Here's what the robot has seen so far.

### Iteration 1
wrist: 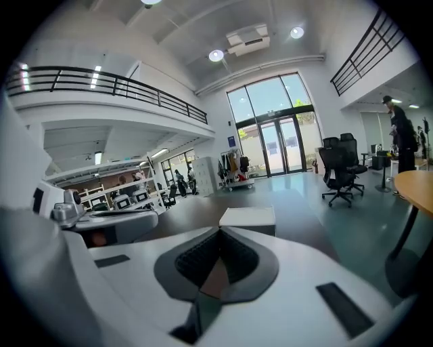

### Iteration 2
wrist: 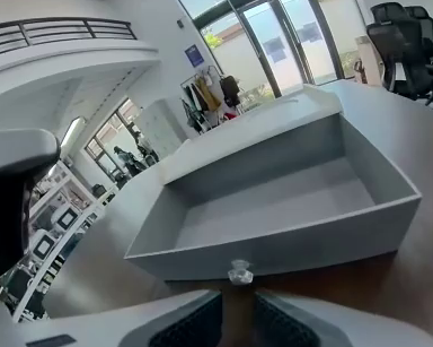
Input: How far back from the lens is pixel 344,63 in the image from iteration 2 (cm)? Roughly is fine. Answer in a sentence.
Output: I'd estimate 319 cm.
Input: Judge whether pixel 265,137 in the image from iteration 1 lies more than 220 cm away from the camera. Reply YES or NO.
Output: YES
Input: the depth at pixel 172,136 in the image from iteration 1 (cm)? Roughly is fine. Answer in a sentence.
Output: The camera is 336 cm from pixel 172,136 in the image from iteration 1.
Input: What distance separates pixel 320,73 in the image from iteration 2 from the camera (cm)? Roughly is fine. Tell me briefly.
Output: Roughly 357 cm from the viewpoint.
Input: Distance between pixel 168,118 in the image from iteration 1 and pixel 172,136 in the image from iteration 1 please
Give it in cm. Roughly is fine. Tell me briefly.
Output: Close to 99 cm.
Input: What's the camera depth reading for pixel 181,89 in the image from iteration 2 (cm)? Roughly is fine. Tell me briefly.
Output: 405 cm or so.
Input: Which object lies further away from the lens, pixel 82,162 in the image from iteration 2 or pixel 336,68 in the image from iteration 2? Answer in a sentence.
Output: That's pixel 82,162 in the image from iteration 2.
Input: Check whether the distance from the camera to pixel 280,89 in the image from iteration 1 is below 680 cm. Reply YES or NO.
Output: YES
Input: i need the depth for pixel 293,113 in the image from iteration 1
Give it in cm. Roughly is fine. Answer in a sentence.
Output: That's 348 cm.
